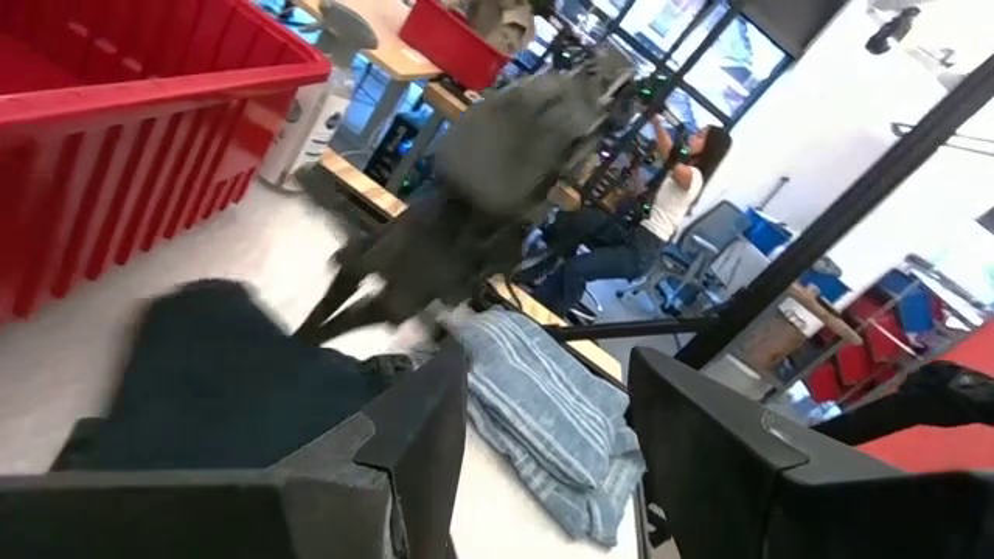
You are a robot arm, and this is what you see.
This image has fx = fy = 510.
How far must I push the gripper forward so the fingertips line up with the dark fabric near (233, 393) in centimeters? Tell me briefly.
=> Close to 28.4 centimeters.
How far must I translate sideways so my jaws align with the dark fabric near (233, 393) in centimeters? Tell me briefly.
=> 24.7 centimeters to the left, more or less.
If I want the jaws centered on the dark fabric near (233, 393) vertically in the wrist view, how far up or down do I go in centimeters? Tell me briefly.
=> 18.5 centimeters down.
